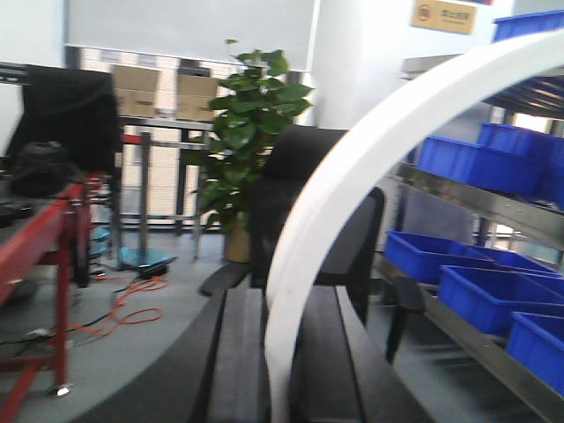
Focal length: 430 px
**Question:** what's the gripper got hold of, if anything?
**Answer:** it seems to be holding a long, curved white strip or tube between its dark fingers.

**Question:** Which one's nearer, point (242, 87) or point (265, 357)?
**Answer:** Point (265, 357)

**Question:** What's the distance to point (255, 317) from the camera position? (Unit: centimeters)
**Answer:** 9.2 centimeters

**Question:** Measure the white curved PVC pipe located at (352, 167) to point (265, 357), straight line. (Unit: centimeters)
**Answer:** 4.0 centimeters

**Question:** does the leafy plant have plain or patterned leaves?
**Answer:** its green leaves look mottled with lighter patches.

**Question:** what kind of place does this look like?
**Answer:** a workshop or storage room

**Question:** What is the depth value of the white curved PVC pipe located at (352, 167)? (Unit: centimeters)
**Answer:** 8.3 centimeters

